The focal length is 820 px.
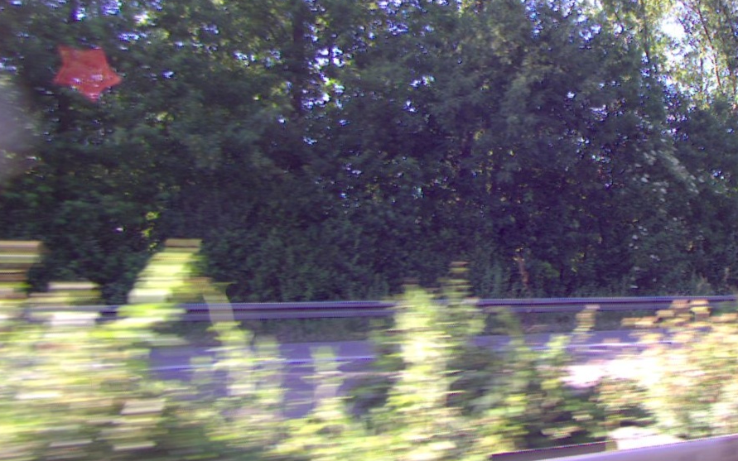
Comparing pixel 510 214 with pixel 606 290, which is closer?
pixel 606 290

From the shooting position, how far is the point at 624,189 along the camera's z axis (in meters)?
22.8

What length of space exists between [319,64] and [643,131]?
9.61 m

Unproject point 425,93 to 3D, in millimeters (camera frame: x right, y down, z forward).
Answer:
(1542, -3514, 21975)

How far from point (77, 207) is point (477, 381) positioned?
15250mm

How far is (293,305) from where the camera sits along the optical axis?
55.5 feet

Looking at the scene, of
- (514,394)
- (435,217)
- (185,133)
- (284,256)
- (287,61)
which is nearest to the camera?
(514,394)

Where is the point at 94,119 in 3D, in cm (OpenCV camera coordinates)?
(-568, -225, 1859)

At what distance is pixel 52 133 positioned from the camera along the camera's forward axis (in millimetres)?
17909

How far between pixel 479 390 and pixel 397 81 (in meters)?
17.6

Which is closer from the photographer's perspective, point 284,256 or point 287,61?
point 284,256

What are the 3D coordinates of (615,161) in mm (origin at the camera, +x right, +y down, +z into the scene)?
(7081, -1919, 22811)

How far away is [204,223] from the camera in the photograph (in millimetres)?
19047

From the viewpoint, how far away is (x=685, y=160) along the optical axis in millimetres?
23495

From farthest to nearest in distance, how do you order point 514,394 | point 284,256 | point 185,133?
1. point 284,256
2. point 185,133
3. point 514,394

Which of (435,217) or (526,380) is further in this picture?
(435,217)

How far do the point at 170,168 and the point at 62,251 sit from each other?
8.89 feet

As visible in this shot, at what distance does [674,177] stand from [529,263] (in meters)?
5.81

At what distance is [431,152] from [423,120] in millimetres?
1315

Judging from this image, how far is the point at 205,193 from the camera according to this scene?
1911 cm

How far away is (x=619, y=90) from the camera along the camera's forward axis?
81.4ft

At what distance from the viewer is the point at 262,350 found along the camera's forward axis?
14229 millimetres

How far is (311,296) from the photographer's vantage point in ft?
64.1
